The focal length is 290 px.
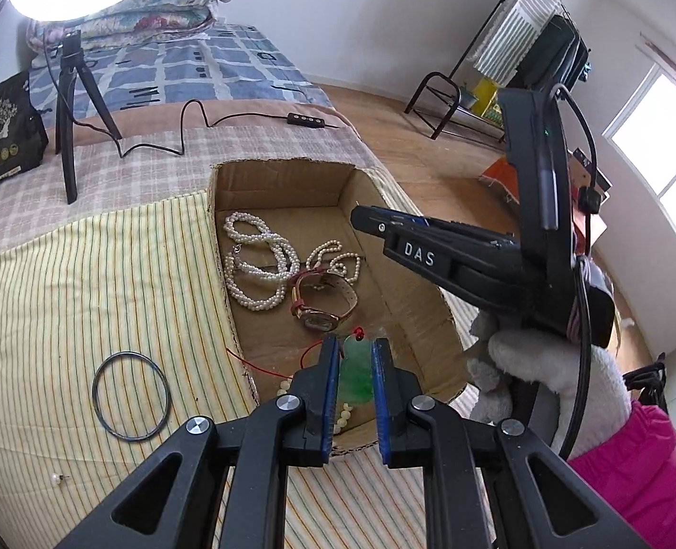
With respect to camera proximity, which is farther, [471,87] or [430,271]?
[471,87]

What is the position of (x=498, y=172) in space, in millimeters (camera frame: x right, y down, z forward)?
(859, -551, 1340)

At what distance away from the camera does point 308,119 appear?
1.525ft

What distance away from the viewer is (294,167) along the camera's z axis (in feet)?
0.944

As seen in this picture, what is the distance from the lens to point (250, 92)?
0.511 m

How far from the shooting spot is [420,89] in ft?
5.096

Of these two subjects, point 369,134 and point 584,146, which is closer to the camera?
point 369,134

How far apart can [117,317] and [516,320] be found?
0.913ft

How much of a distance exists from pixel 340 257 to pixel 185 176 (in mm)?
212

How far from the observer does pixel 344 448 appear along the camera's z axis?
153 millimetres

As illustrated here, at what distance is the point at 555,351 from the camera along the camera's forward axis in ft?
0.315

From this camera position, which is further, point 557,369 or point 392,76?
point 392,76

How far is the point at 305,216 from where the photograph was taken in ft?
1.063

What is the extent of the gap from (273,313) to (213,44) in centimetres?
97.6

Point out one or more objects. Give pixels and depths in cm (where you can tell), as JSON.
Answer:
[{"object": "red cord", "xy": [265, 370]}, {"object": "flat pendant", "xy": [355, 371], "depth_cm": 11.7}, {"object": "cardboard box", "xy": [276, 181], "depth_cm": 29.1}, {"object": "pink-strapped wristwatch", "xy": [324, 305]}, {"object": "thin dark bangle", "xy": [130, 396]}, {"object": "white fluffy glove", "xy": [543, 357], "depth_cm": 9.9}]

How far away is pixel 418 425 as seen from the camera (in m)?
0.072

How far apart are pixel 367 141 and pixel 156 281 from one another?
3.973 feet

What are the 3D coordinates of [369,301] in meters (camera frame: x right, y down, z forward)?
(0.032, 0.027, 0.293)
